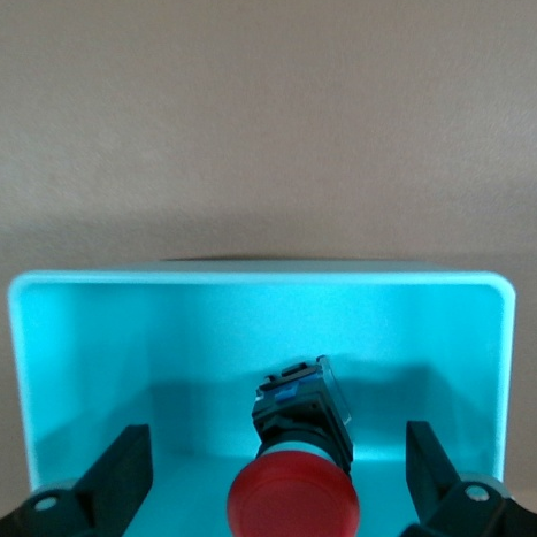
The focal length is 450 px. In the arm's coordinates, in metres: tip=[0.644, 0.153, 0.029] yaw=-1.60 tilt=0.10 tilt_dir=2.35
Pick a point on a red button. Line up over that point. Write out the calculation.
Red button: at (292, 501)
Where the gripper would land: (280, 434)
Gap right in the picture: about 0.009 m
Gap up in the picture: about 0.002 m
Picture right, in the arm's axes = (cos(yaw), sin(yaw)) = (cos(-1.60), sin(-1.60)) = (-0.029, -1.000)
Picture up, in the arm's axes = (-sin(yaw), cos(yaw)) = (1.000, -0.029)
Move = gap right * picture right + gap up * picture up = 0.009 * (-0.029, -1.000) + 0.002 * (1.000, -0.029) = (0.002, -0.009) m
Goal = tip + move = (0.644, 0.153) + (0.002, -0.009) = (0.646, 0.144) m
Length of the move = sqrt(0.002^2 + (-0.009)^2) = 0.009 m
Lined up to begin with (within 0.02 m)? 0.009 < 0.02, so yes
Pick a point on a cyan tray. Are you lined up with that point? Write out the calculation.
Cyan tray: at (259, 319)
Where the gripper would land: (280, 434)
Gap right in the picture: about -0.014 m
Gap up in the picture: about 0.032 m
Picture right, in the arm's axes = (cos(yaw), sin(yaw)) = (cos(-1.60), sin(-1.60)) = (-0.029, -1.000)
Picture up, in the arm's axes = (-sin(yaw), cos(yaw)) = (1.000, -0.029)
Move = gap right * picture right + gap up * picture up = -0.014 * (-0.029, -1.000) + 0.032 * (1.000, -0.029) = (0.032, 0.013) m
Goal = tip + move = (0.644, 0.153) + (0.032, 0.013) = (0.676, 0.166) m
Length of the move = sqrt(0.032^2 + 0.013^2) = 0.035 m
Lined up (within 0.02 m)? 0.035 >= 0.02, so no
